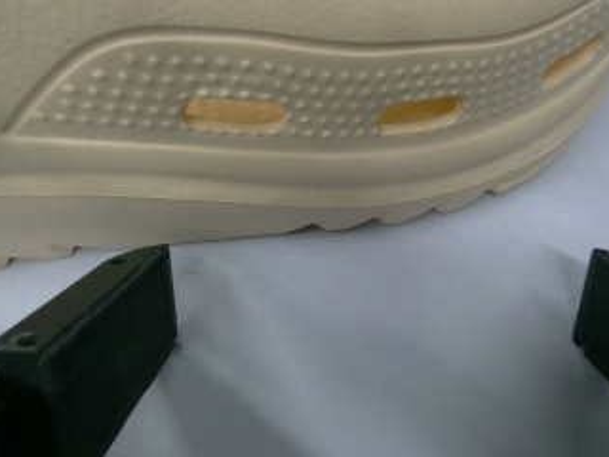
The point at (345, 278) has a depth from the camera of 11 cm.
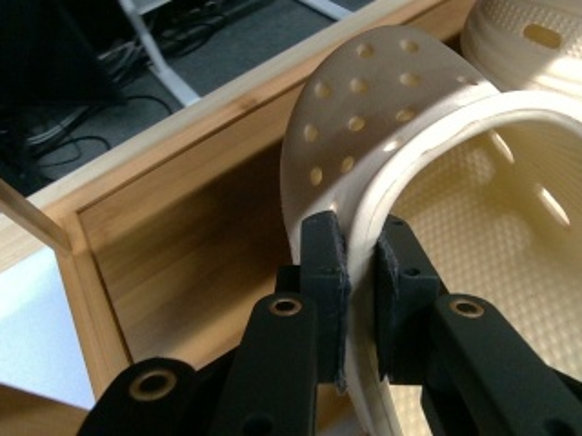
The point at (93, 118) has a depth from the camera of 171 cm.
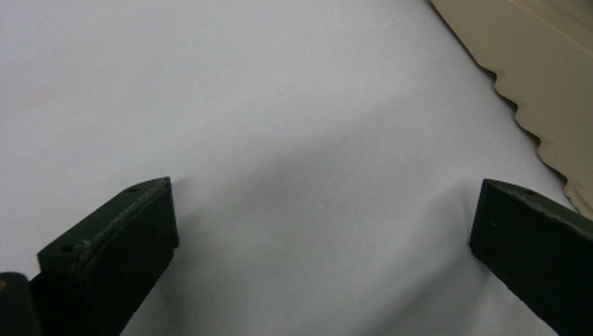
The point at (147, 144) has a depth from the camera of 11 cm.
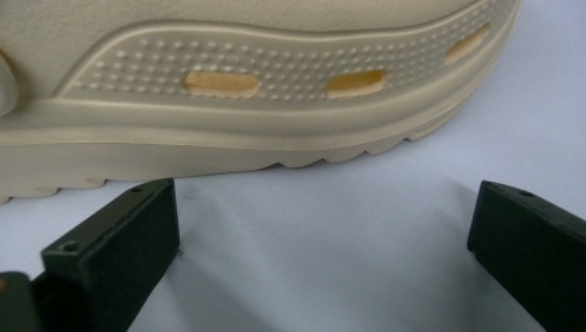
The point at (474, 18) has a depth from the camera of 8 cm.
